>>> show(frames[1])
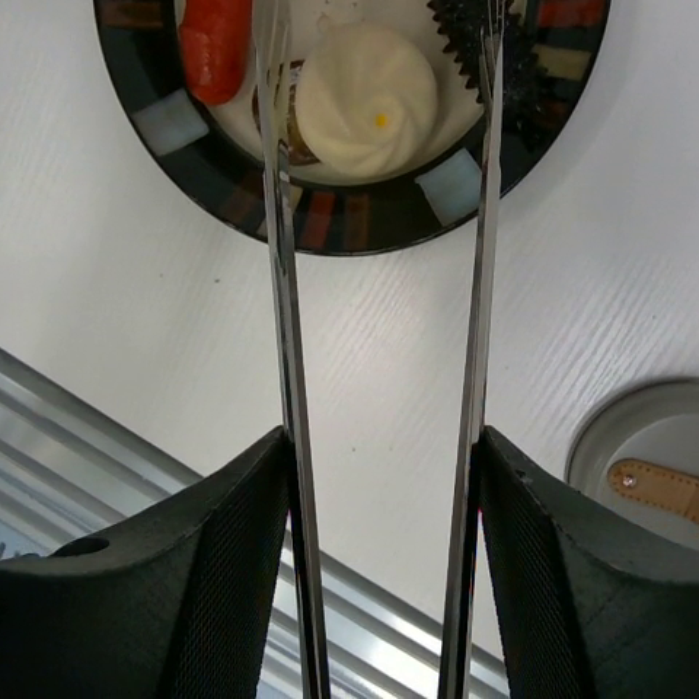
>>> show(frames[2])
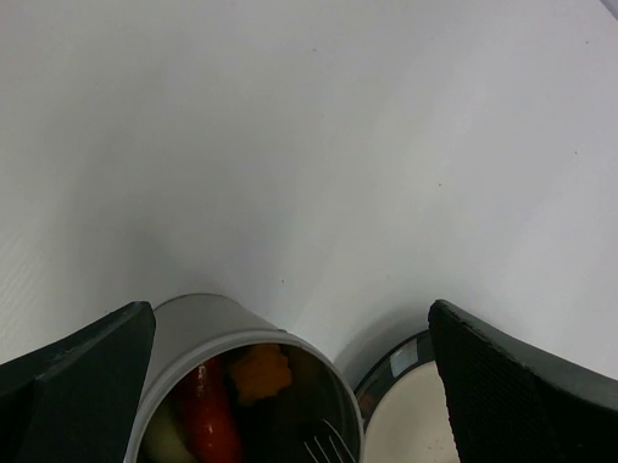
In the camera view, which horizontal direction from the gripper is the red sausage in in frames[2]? Left
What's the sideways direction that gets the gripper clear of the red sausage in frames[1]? Right
